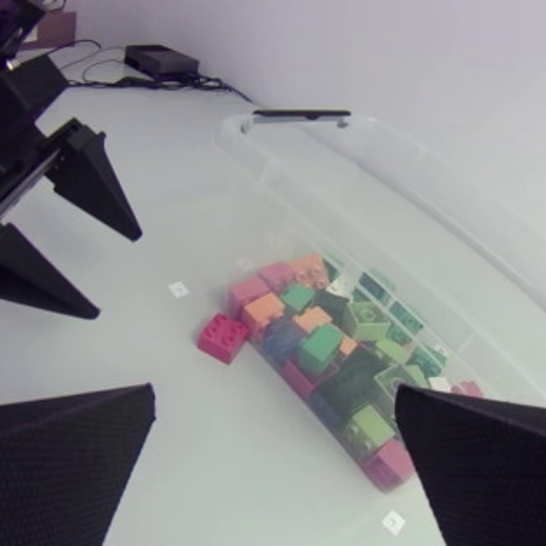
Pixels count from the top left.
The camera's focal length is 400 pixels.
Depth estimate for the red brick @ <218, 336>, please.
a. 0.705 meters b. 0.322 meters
b
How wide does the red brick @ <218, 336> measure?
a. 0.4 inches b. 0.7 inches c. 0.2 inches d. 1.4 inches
d
